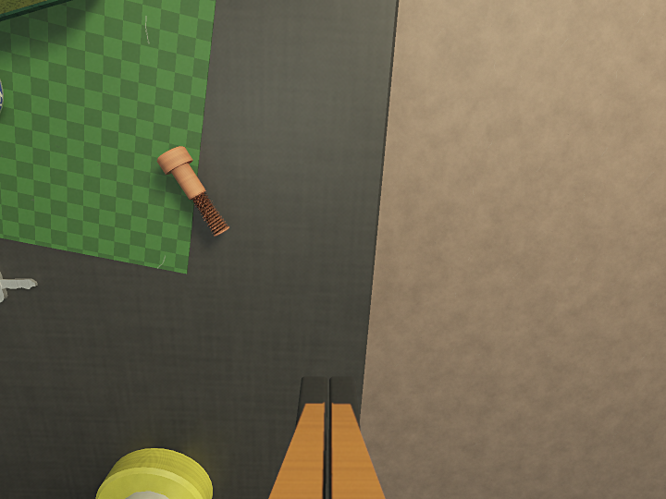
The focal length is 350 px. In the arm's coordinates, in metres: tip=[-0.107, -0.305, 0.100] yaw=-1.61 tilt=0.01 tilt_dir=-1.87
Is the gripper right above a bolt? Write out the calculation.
Bolt: at (191, 186)
Spot straight below the gripper: (327, 265)
Error right in the picture: about -0.084 m
Error up in the picture: about 0.057 m
Picture right, in the arm's axes = (cos(yaw), sin(yaw)) = (cos(-1.61), sin(-1.61)) = (-0.039, -0.999)
Picture up, in the arm's axes = (-sin(yaw), cos(yaw)) = (0.999, -0.039)
Move = error right * picture right + error up * picture up = -0.084 * (-0.039, -0.999) + 0.057 * (0.999, -0.039) = (0.060, 0.082) m
New position = tip + move = (-0.107, -0.305) + (0.060, 0.082) = (-0.047, -0.223) m
Distance to move = sqrt(0.060^2 + 0.082^2) = 0.102 m
Lined up (within 0.02 m)? 0.102 >= 0.02, so no
